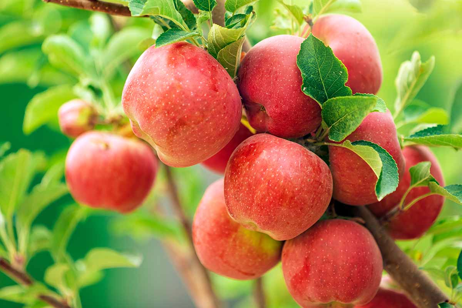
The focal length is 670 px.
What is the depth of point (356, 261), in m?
0.467
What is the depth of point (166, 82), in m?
0.426
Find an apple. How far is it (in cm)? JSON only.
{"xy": [182, 103], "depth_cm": 42.5}
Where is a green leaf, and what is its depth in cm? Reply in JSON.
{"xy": [321, 71], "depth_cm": 43.8}
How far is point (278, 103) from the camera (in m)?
0.450
